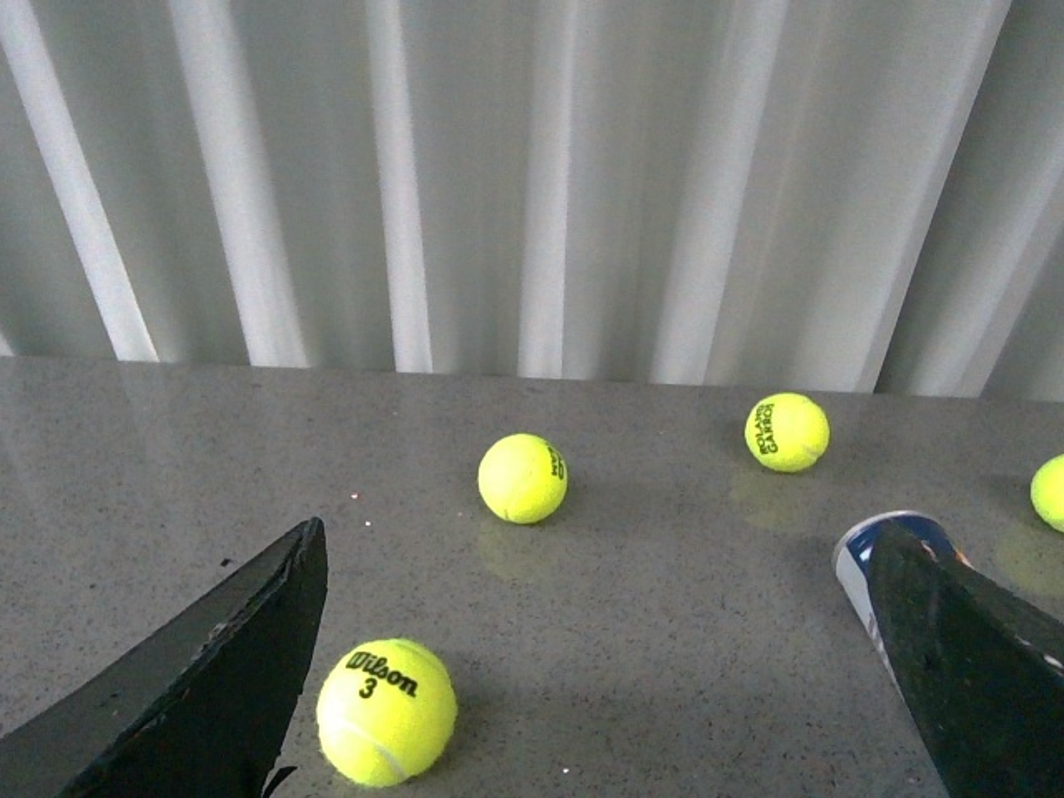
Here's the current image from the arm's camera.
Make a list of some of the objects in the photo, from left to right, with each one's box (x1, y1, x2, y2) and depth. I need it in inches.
1. yellow tennis ball: [316, 638, 457, 786], 12.2 in
2. yellow tennis ball: [477, 434, 569, 524], 18.9 in
3. yellow tennis ball: [745, 392, 830, 472], 22.0 in
4. yellow tennis ball: [1031, 454, 1064, 532], 21.1 in

